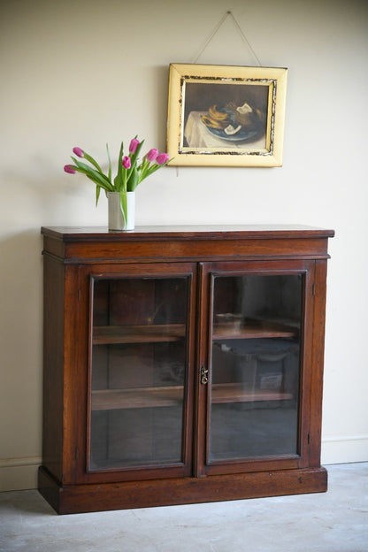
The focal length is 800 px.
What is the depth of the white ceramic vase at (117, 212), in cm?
343.9
